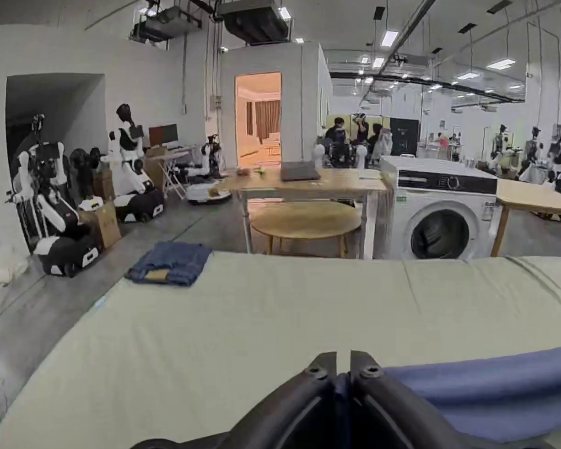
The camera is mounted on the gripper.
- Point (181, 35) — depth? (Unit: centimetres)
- 473.1 cm
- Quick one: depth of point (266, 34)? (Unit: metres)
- 4.659 m
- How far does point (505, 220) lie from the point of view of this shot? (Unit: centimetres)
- 109.9 cm
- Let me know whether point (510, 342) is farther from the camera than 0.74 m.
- no
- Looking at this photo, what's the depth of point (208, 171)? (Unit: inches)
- 140.1 in
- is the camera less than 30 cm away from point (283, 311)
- no
